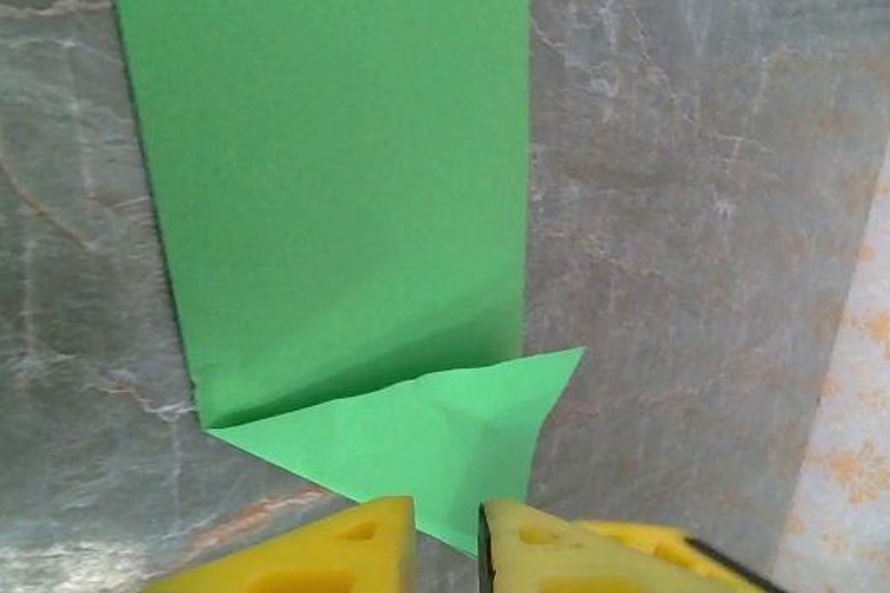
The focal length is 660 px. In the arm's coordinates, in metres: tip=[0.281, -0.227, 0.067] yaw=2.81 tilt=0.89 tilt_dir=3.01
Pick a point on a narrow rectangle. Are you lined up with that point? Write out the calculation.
Narrow rectangle: at (336, 143)
Spot straight below the gripper: (228, 419)
Offset right in the picture ~ 0.031 m
Offset up in the picture ~ 0.050 m
Picture right, in the arm's axes = (cos(yaw), sin(yaw)) = (cos(2.81), sin(2.81)) = (-0.946, 0.326)
Picture up, in the arm's axes = (-sin(yaw), cos(yaw)) = (-0.326, -0.946)
Move = offset right * picture right + offset up * picture up = 0.031 * (-0.946, 0.326) + 0.050 * (-0.326, -0.946) = (-0.046, -0.037) m
Target = tip + move = (0.281, -0.227) + (-0.046, -0.037) = (0.235, -0.264) m
Length of the move = sqrt((-0.046)**2 + (-0.037)**2) = 0.059 m
Lined up (within 0.02 m)? 0.059 >= 0.02, so no
